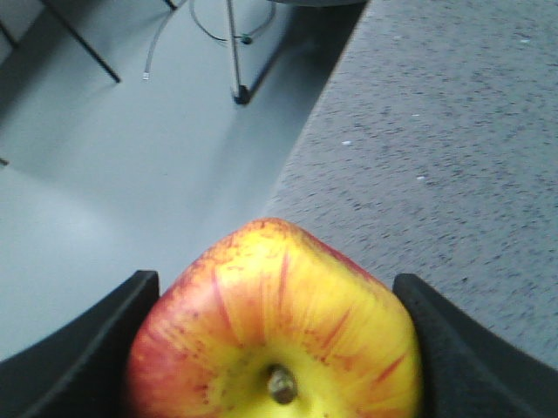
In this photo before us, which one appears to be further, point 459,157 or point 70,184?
point 70,184

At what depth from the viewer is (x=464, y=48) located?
364 mm

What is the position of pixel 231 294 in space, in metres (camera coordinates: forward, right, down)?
(0.090, -0.010, 0.021)

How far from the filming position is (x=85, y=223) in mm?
1295

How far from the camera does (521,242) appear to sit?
0.977 feet

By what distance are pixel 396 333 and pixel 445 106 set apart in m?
0.294

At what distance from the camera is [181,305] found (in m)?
0.092

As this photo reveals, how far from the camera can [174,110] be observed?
4.545 feet

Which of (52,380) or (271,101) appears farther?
(271,101)

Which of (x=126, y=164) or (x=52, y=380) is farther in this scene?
(x=126, y=164)

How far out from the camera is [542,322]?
0.278m

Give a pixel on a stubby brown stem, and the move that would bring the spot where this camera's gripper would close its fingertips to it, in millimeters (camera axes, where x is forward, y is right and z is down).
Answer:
(282,386), offset (-27, 1, 12)

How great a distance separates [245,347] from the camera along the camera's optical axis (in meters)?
0.091

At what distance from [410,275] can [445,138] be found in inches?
9.78

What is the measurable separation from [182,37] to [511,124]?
1.356 meters

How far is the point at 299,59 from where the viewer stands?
136.2 centimetres

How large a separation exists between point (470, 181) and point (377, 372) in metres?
0.265

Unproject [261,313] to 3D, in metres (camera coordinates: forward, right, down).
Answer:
(0.089, -0.003, 0.025)
